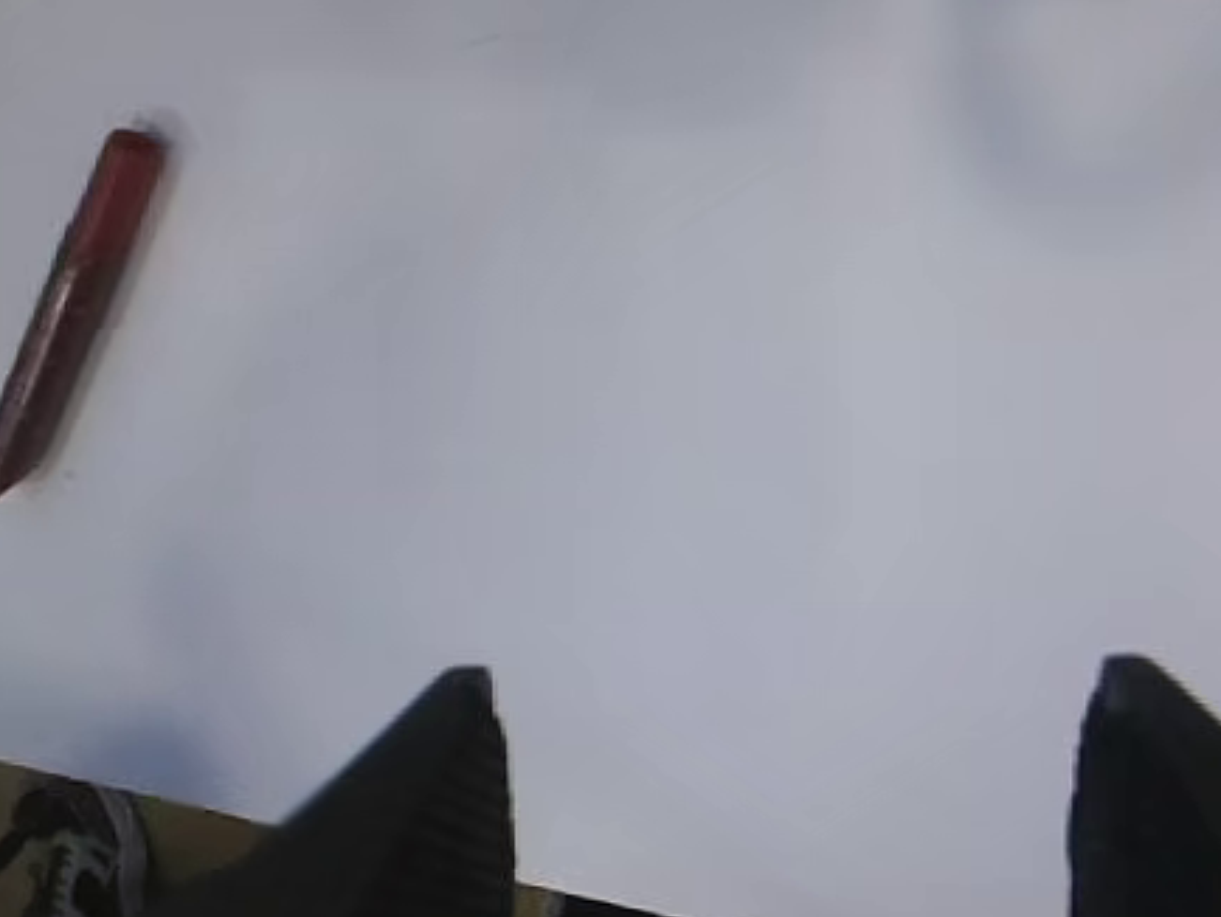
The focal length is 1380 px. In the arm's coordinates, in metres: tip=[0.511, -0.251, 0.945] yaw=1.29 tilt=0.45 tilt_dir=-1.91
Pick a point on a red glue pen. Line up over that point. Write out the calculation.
Red glue pen: at (68, 316)
Spot straight below the gripper: (1130, 259)
Gap right in the image ~ -0.258 m
Gap up in the image ~ -0.044 m
Image right, in the arm's axes = (cos(yaw), sin(yaw)) = (cos(1.29), sin(1.29)) = (0.277, 0.961)
Image up, in the arm's axes = (-sin(yaw), cos(yaw)) = (-0.961, 0.277)
Move = gap right * image right + gap up * image up = -0.258 * (0.277, 0.961) + (-0.044) * (-0.961, 0.277) = (-0.029, -0.260) m
New position = tip + move = (0.511, -0.251) + (-0.029, -0.260) = (0.482, -0.511) m
Distance to move = sqrt((-0.029)**2 + (-0.260)**2) = 0.262 m
Lined up before the move (within 0.02 m)? 0.262 >= 0.02, so no
